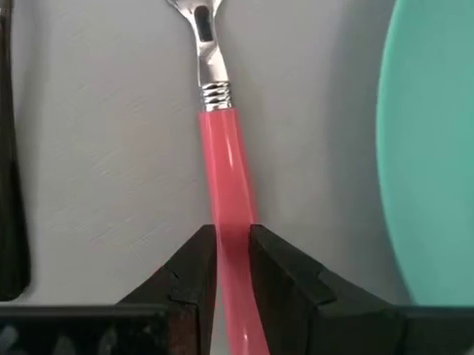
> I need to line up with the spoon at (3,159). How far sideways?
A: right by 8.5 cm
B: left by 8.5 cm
B
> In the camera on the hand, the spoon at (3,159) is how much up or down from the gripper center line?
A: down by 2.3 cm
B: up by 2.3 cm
B
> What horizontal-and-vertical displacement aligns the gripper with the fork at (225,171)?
Left by 0.3 cm, then up by 2.0 cm.
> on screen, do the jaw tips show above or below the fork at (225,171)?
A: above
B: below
B
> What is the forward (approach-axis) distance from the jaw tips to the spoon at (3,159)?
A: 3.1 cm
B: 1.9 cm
B
